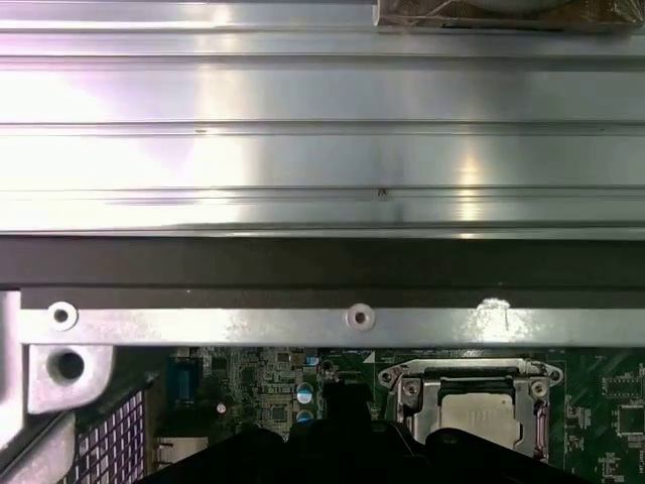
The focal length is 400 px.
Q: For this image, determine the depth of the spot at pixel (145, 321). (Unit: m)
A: About 0.07m.
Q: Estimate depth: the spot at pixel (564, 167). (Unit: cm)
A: The depth is 24cm.
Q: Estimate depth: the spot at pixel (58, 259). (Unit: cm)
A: 7cm from the camera.
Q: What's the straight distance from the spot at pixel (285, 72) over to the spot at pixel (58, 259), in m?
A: Roughly 0.20m.
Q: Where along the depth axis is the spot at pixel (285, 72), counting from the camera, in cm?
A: I'd say 23cm.
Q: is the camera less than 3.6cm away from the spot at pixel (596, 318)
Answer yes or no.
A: no
